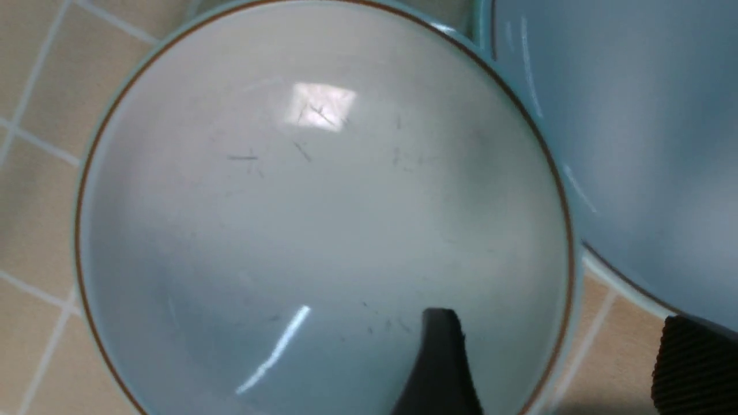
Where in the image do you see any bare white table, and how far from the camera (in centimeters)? I can't see the bare white table here.
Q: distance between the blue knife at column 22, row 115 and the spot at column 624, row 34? I can't find the blue knife in this picture.
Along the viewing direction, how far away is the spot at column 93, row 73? Close to 16.8cm.
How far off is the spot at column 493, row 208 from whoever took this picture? Somewhere near 15.5cm.
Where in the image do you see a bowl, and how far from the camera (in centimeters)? column 322, row 202, 16.2cm
